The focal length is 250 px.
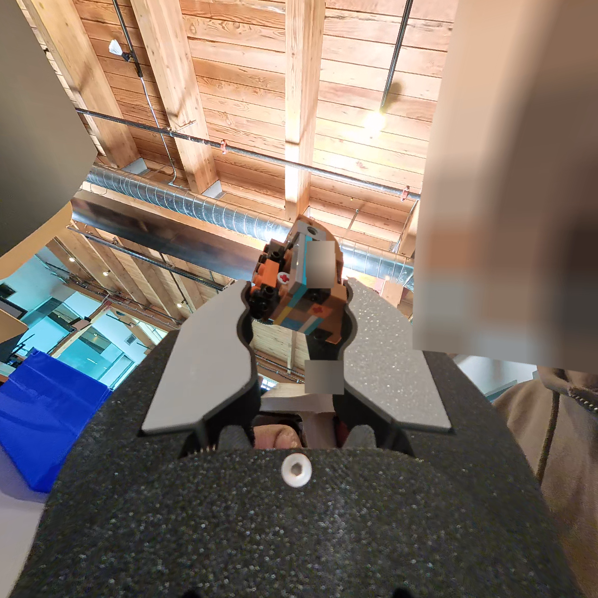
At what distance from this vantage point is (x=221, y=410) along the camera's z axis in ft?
0.215

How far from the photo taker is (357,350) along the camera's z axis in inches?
3.25

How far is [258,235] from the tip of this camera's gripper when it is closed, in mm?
2410

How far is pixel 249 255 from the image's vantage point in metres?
2.942

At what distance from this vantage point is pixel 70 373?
1.111ft

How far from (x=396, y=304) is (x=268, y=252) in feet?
7.964

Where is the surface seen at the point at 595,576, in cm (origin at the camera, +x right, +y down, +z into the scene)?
(17.8, 16.6, 15.1)

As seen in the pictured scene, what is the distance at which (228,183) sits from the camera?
3178 mm

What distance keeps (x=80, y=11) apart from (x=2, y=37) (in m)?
3.388

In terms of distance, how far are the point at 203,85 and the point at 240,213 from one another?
127.3 cm

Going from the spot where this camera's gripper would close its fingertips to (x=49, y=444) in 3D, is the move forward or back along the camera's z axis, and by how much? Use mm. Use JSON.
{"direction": "forward", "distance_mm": 123}

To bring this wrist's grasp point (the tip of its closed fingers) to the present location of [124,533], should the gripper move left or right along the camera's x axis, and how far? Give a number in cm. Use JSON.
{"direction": "left", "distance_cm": 2.9}

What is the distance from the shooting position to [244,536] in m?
0.042

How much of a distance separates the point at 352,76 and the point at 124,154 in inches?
117.85

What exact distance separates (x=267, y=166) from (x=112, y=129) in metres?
1.994

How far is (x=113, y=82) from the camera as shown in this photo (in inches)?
109.92

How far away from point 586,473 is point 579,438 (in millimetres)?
29

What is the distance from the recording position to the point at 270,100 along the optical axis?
7.488 ft

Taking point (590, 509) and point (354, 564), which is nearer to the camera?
point (354, 564)

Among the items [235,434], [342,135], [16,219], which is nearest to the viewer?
[235,434]

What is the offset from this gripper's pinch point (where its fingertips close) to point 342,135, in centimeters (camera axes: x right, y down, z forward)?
(38.8, -145.7, 211.2)

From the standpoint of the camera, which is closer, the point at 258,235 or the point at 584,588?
the point at 584,588

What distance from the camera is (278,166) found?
2.718 m

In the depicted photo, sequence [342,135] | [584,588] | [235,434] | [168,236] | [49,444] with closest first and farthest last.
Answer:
[235,434] → [584,588] → [49,444] → [342,135] → [168,236]

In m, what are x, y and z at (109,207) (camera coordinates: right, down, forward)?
(-2.582, -1.252, 3.424)

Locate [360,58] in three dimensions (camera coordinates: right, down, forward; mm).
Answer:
(448, -1756, 1829)

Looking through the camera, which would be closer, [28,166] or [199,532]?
[199,532]
